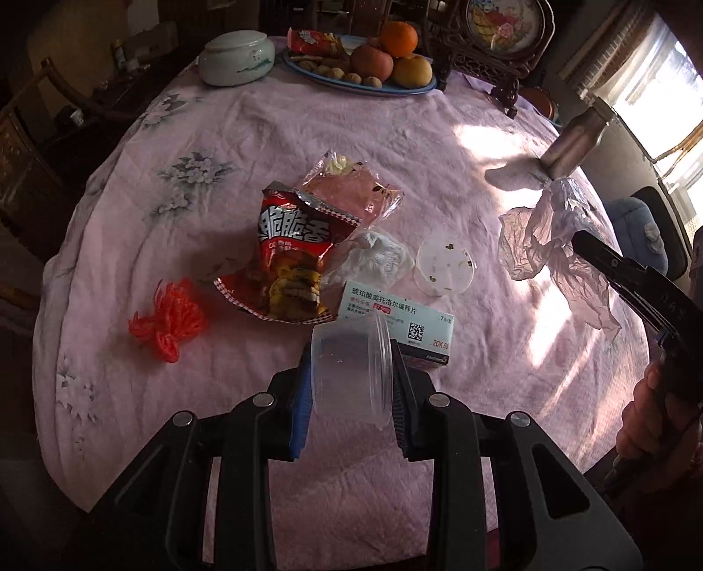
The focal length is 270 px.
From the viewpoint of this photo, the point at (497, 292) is 26 centimeters away.
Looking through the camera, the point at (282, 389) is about 9 centimeters away.
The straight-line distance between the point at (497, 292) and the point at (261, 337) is 24 centimeters.
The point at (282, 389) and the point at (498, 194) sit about 37 centimeters from each other.
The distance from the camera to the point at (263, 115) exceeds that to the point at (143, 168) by 7 centimeters.
